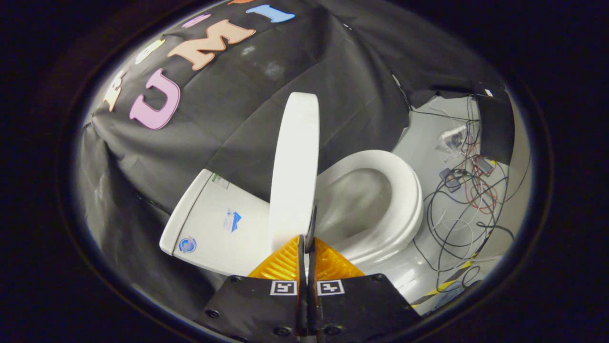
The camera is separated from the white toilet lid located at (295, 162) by 125 mm.
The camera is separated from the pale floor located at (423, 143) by 659 mm.
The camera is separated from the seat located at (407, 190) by 254 mm.
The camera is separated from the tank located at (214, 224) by 344 mm.
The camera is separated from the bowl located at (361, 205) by 466 mm.
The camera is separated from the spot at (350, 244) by 285 mm.
